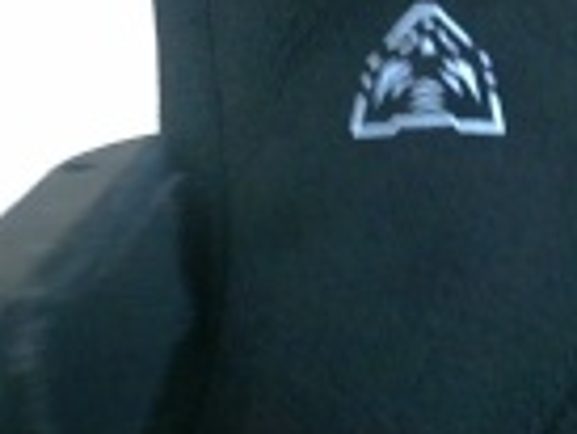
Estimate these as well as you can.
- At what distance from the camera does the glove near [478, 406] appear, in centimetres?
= 9.5
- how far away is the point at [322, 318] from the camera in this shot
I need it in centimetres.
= 10.0
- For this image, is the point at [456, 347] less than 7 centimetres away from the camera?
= no
